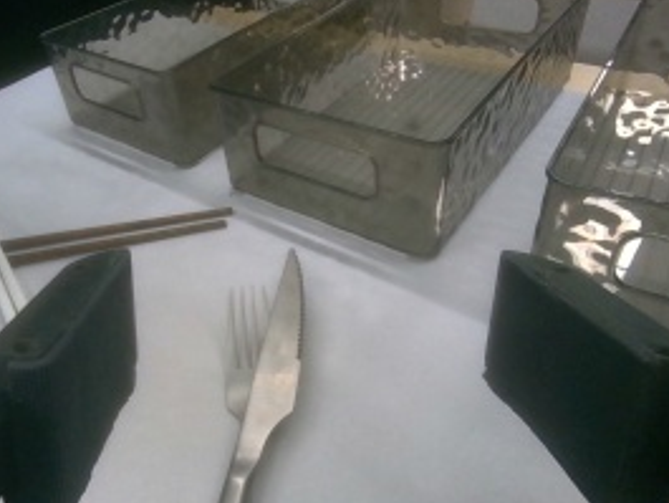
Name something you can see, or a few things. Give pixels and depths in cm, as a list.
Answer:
- knife (271,360): 24.7 cm

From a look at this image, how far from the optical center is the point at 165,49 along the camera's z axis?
514 millimetres

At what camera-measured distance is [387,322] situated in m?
0.284

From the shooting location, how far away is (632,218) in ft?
0.766

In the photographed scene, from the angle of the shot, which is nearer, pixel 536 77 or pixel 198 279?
pixel 198 279

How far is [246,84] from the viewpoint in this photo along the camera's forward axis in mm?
353

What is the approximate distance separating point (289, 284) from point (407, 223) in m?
0.074

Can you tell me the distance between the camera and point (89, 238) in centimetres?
34.0

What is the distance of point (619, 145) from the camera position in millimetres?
395

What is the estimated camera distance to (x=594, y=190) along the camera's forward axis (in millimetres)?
235

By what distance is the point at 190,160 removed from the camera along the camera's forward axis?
0.395 meters

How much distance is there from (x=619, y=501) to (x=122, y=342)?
7.3 centimetres

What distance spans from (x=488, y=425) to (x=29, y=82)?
1.756 ft

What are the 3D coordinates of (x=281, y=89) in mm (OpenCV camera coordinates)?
(-38, -115, 388)

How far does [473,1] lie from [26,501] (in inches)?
19.69

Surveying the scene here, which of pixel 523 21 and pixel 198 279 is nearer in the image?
pixel 198 279

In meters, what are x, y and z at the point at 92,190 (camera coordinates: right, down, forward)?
(-0.177, -0.044, 0.382)
